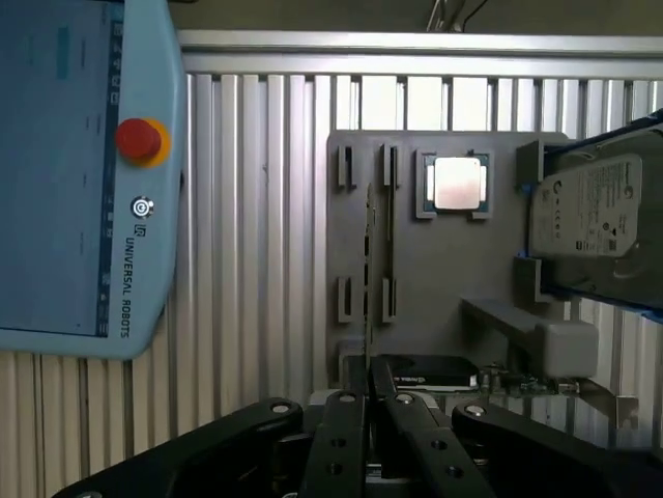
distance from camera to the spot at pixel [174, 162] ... 31 centimetres
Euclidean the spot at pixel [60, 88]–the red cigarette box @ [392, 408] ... not in this picture
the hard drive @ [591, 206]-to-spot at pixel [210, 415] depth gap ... 9 centimetres
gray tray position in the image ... [436, 280]
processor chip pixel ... [458, 185]
